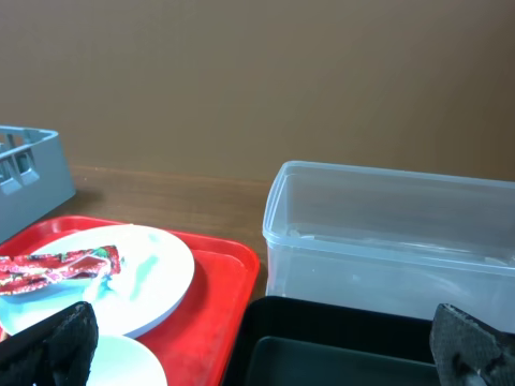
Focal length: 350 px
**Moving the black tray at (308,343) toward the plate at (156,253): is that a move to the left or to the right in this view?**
Left.

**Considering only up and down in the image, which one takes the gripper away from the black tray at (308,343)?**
Up.

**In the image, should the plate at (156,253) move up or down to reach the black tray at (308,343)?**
Down.

